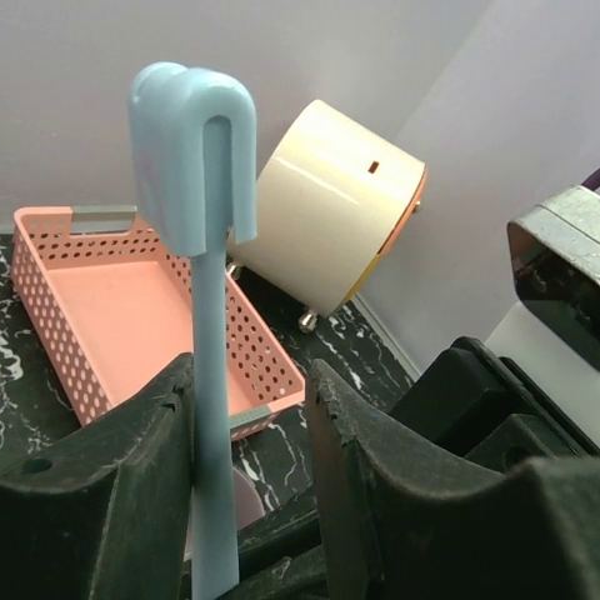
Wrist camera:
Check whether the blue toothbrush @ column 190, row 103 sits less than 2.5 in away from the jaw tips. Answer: no
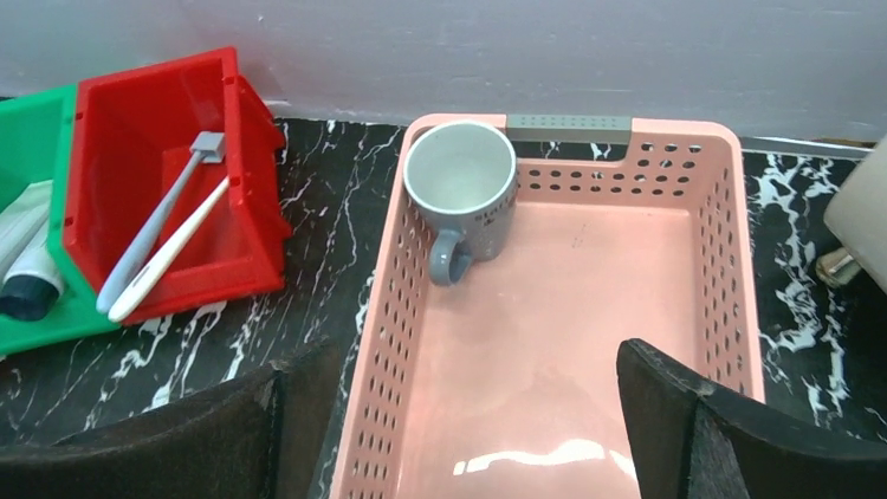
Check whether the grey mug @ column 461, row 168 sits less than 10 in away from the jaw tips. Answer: yes
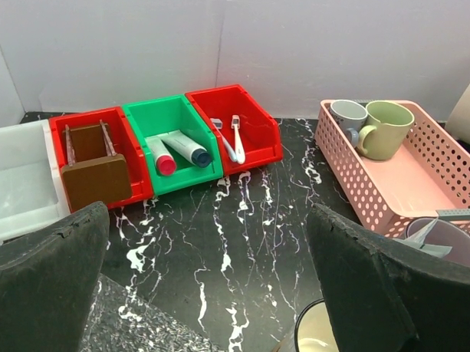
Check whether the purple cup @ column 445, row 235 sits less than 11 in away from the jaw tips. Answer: no
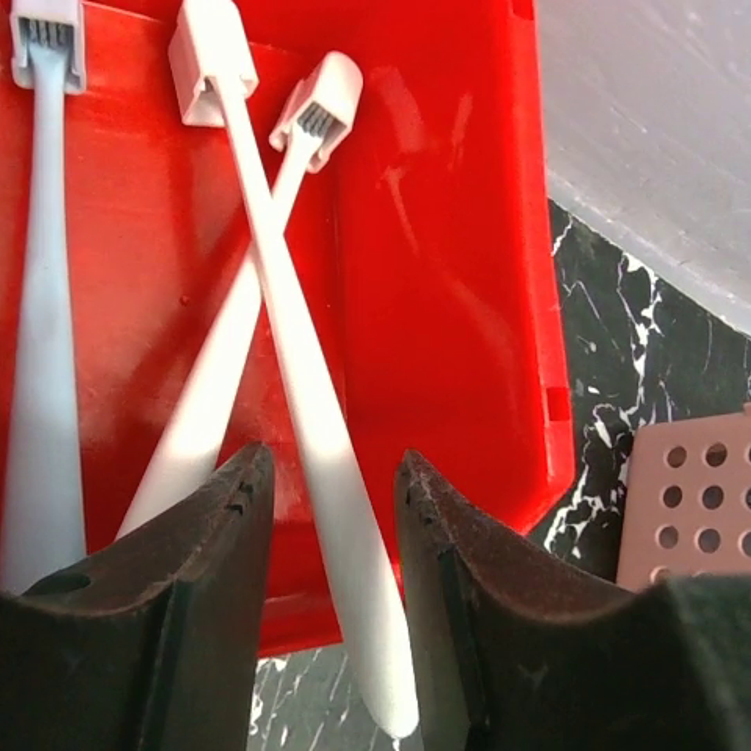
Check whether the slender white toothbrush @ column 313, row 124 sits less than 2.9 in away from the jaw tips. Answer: no
